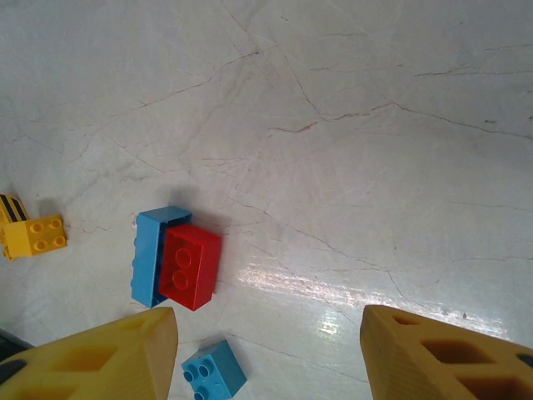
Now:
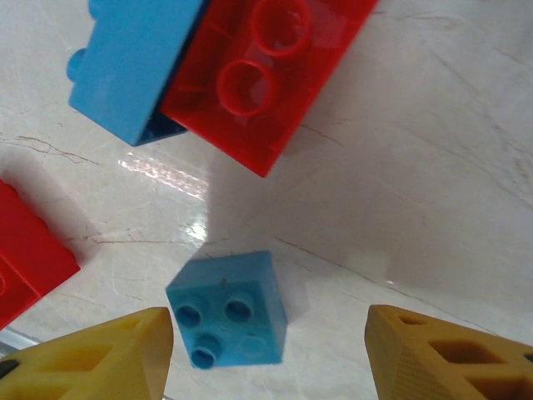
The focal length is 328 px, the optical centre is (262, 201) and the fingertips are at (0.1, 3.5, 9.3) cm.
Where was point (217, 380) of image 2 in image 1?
out of view
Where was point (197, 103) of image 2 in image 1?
[170, 286]
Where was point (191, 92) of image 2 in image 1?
[166, 284]
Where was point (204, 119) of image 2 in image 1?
[173, 293]
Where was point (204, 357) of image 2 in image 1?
[199, 397]
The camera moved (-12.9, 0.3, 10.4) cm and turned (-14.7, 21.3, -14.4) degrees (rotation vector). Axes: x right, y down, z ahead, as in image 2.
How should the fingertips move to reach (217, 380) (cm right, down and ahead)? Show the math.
In image 1: out of view, so can't triangulate
Estimated depth ≈ 13.7 cm
Right of the camera = (x − centre x) × depth / focal length = (217 − 262) × 13.7 / 328 = -1.9 cm
Down from the camera = (y − centre y) × depth / focal length = (380 − 201) × 13.7 / 328 = 7.5 cm
From the fingertips = (right, down, depth) − fingertips = (-1.9, 7.5, 13.7) − (0.1, 3.5, 9.3) = (-2.0, 4.0, 4.4) cm
If I closed now, would that point be between the fingertips? no
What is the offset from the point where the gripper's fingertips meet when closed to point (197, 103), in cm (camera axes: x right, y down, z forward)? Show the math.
In image 1: (170, 286)
Lens distortion: small
With the camera's turn undone = (170, 286) rotated by (14.7, -21.3, 14.4) degrees = (9, 161)
Shift in x = 9 − 197 = -188 px
Pixels from centre = 9 − 262 = -253 px
Depth = (focal length × move right − pixels from centre × move ahead) / shift = (328 × (-12.9) − (-253) × 10.4) / (-188) = (-4231.2 − (-2631.2)) / (-188) = -1600 / (-188) = 8.5 cm
Right of the camera = (x − centre x) × depth / focal length = (197 − 262) × 8.5 / 328 = -1.7 cm
Down from the camera = (y − centre y) × depth / focal length = (103 − 201) × 8.5 / 328 = -2.5 cm
From the fingertips = (right, down, depth) − fingertips = (-1.7, -2.5, 8.5) − (0.1, 3.5, 9.3) = (-1.8, -6.0, -0.8) cm
If I closed now, would that point be between the fingertips? no
